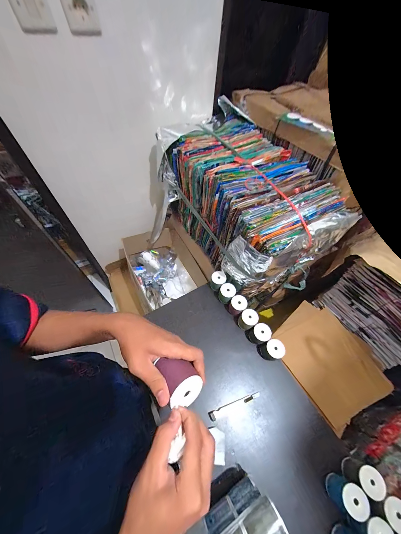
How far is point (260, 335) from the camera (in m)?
0.608
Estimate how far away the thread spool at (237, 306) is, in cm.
68.1
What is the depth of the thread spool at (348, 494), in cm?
43.6
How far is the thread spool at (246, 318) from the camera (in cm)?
65.4
